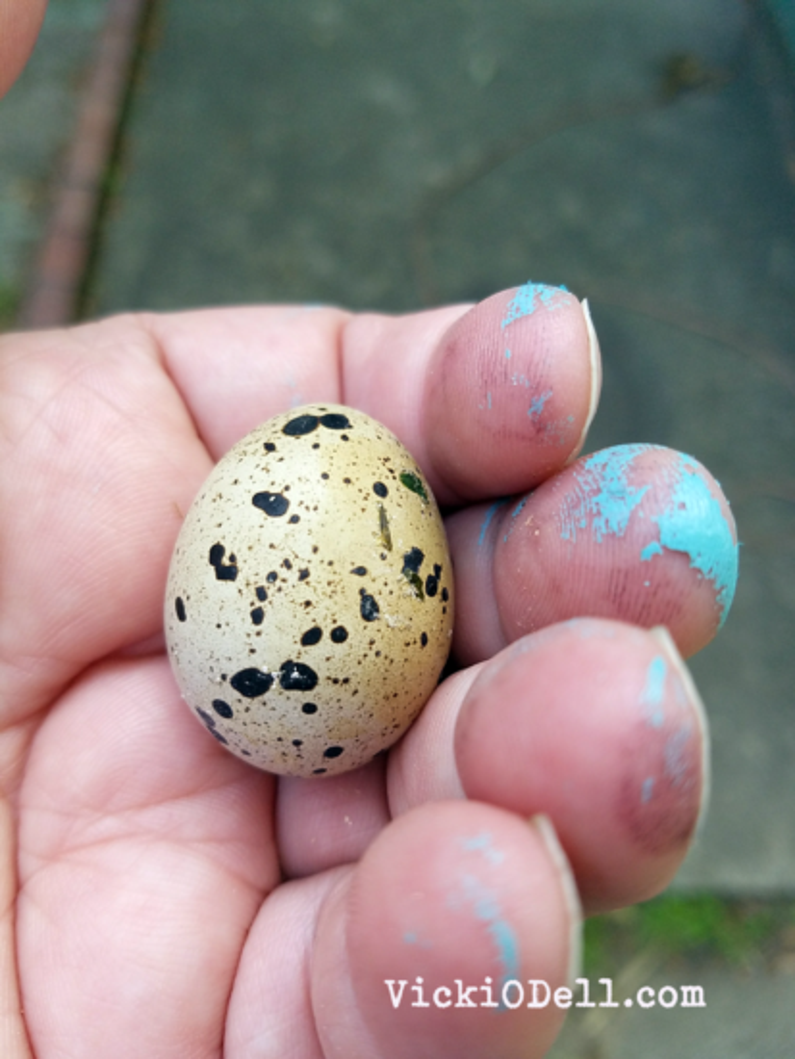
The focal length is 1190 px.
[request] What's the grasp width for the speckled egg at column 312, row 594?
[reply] Maybe 2.5 cm.
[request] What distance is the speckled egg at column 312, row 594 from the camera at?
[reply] Somewhere near 10.3 cm.
